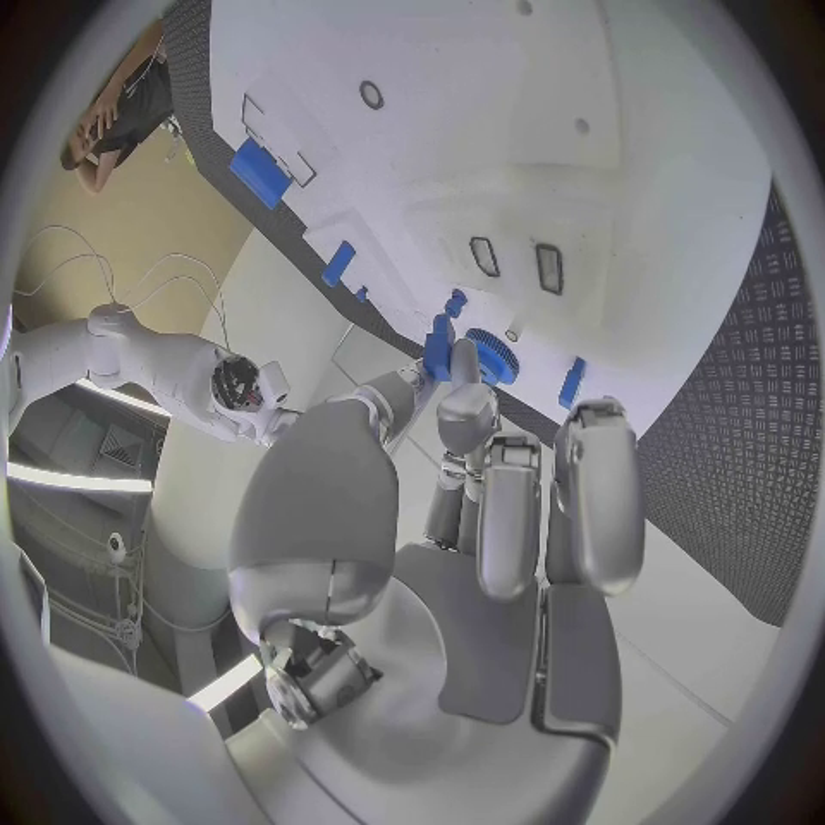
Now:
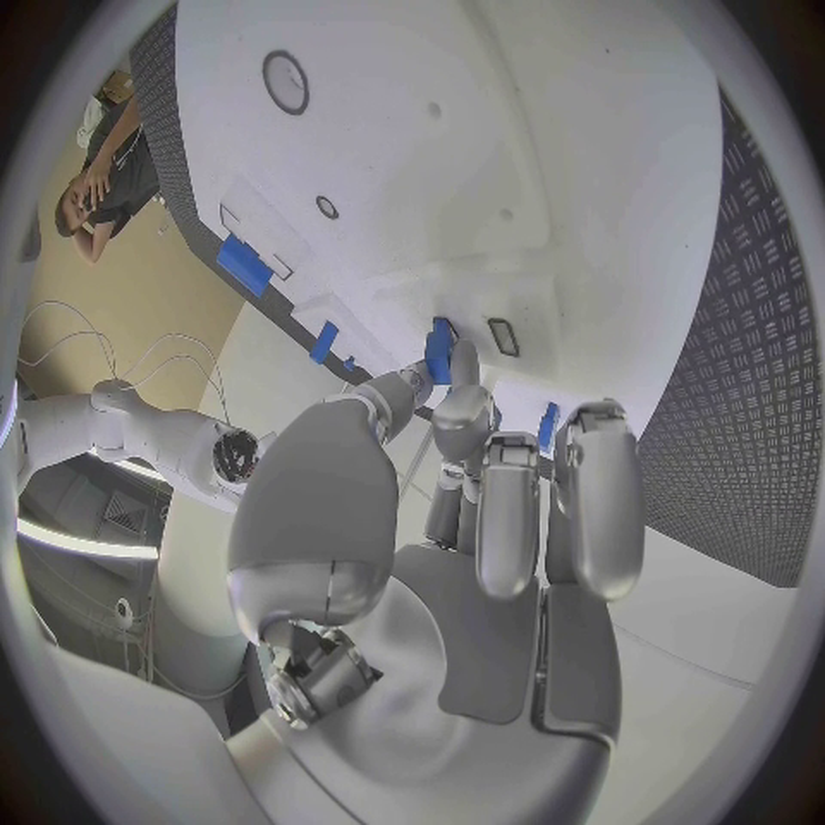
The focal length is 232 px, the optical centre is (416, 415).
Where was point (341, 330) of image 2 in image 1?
[358, 253]
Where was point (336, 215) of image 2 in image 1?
[380, 105]
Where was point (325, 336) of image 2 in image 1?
[338, 259]
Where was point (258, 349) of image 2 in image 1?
[264, 280]
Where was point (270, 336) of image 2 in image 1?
[277, 267]
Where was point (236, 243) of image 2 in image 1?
[253, 147]
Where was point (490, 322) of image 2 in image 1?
[538, 248]
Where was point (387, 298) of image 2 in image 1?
[421, 211]
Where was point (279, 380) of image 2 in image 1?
[283, 313]
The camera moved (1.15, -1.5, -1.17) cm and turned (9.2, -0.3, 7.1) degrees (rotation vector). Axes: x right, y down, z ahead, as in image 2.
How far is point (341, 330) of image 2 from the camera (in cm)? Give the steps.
Match in image 1: (358, 253)
Lens distortion: too large to triangulate
Estimated depth ≈ 23.7 cm
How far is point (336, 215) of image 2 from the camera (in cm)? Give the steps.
Match in image 1: (380, 105)
Lens distortion: too large to triangulate
Estimated depth ≈ 9.4 cm
